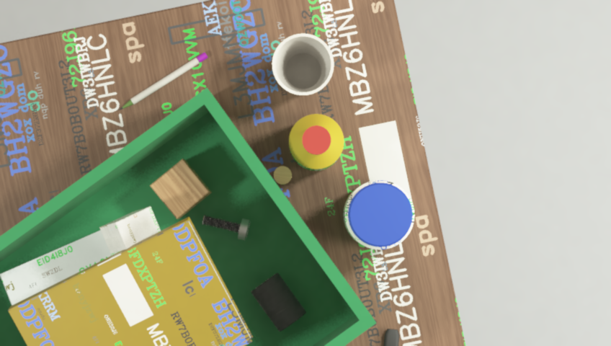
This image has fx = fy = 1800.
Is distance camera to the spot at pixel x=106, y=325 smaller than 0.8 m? No.
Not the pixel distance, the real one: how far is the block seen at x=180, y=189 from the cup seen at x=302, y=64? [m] 0.2
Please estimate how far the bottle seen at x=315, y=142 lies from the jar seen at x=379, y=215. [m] 0.1
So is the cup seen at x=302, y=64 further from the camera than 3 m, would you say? No.
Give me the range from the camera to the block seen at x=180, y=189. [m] 1.9
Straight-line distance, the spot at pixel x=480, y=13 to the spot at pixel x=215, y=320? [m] 1.1
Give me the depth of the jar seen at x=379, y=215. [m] 1.9
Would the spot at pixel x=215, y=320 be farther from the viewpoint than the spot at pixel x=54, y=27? No.
